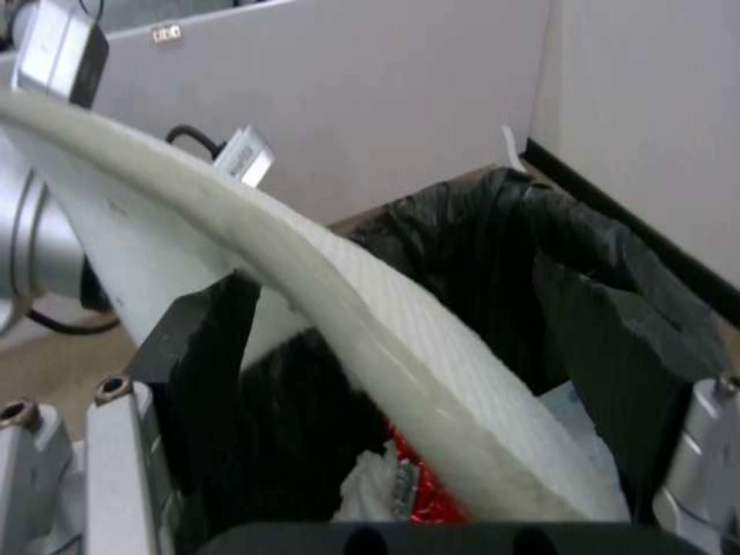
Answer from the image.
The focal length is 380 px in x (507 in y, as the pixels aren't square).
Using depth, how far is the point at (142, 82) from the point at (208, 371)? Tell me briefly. Close to 74.1 cm.
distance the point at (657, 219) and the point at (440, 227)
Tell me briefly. ~84.0 cm
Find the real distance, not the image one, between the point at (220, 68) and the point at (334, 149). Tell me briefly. Roughly 26.8 cm.
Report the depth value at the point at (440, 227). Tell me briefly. About 25.2 cm from the camera.
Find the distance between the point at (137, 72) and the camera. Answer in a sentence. The depth is 66.3 cm.
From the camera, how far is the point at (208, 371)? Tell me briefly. Maybe 9.6 cm.
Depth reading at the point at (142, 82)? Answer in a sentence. The point at (142, 82) sits about 67.3 cm away.
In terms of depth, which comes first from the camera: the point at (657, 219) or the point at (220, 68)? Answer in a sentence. The point at (220, 68) is closer.
